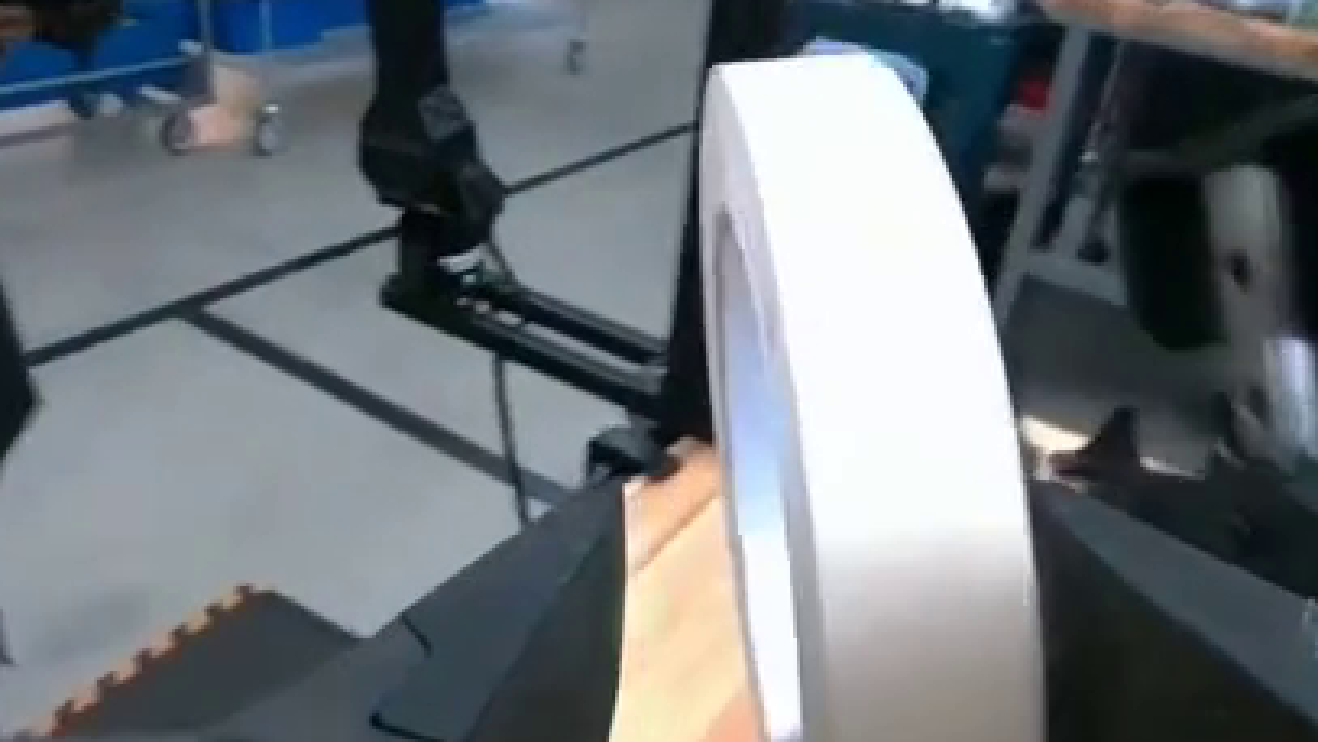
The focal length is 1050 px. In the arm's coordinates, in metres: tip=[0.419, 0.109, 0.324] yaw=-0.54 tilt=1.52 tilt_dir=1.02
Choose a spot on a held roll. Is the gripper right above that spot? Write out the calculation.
Held roll: at (872, 452)
Where the gripper would land: (816, 523)
Error right in the picture ≈ -0.001 m
Error up in the picture ≈ -0.018 m (measured parallel to the ground, though from here the point appears above the landing spot)
Picture right, in the arm's axes = (cos(yaw), sin(yaw)) = (cos(-0.54), sin(-0.54)) = (0.858, -0.514)
Picture up, in the arm's axes = (-sin(yaw), cos(yaw)) = (0.514, 0.858)
Move = error right · picture right + error up · picture up = -0.001 · (0.858, -0.514) + (-0.018) · (0.514, 0.858) = (-0.010, -0.015) m
Target = tip + move = (0.419, 0.109) + (-0.010, -0.015) = (0.409, 0.094) m
Length of the move = √((-0.010)² + (-0.015)²) = 0.018 m
Lined up (within 0.02 m)? 0.018 < 0.02, so yes
